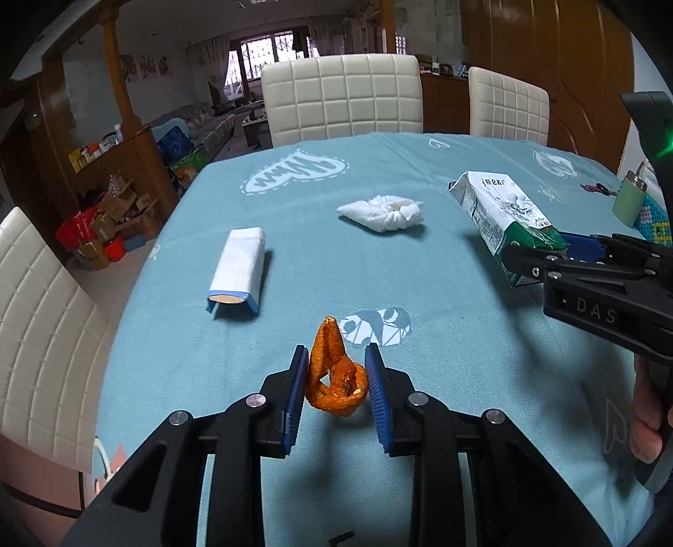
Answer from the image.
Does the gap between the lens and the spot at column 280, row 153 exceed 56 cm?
no
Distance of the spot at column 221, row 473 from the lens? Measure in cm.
4.5 cm
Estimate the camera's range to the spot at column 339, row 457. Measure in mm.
123 mm
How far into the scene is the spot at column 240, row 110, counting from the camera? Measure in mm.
3722 mm
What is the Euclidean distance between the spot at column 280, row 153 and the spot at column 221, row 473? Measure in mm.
500 mm
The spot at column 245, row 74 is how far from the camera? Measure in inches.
148.2 in
